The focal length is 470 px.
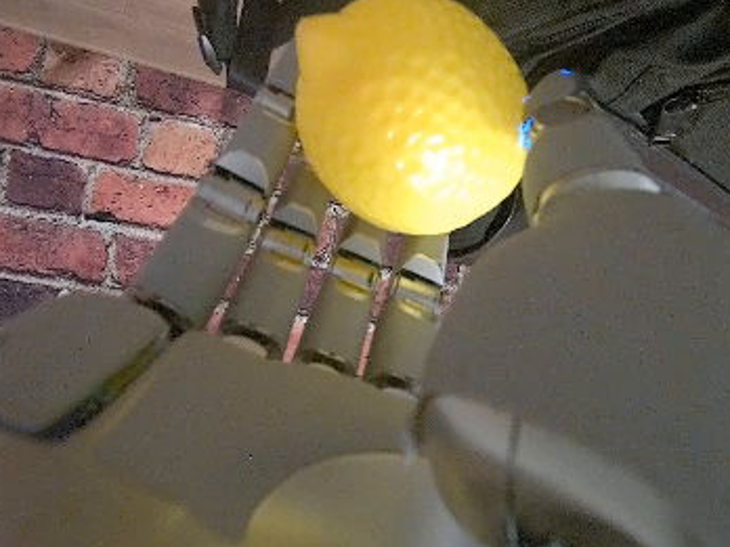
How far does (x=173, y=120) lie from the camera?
58.7cm

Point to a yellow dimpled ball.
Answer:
(410, 110)

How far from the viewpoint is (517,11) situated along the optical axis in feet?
0.643

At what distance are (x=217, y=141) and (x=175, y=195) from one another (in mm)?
85

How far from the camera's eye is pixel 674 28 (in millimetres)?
183

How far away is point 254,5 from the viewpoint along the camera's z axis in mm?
304

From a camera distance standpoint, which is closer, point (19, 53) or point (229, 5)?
point (229, 5)

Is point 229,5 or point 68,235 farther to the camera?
point 68,235

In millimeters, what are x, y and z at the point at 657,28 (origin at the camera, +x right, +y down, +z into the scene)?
(119, -93, 187)

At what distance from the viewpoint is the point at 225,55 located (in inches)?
11.93

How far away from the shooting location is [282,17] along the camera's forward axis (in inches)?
12.23

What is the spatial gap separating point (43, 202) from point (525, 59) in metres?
0.568

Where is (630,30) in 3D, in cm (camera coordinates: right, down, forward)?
(11.2, -9.5, 19.4)

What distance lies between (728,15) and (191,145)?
22.01 inches

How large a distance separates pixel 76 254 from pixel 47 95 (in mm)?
177

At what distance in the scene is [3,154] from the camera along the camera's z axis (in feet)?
1.760

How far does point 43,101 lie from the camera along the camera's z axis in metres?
0.541
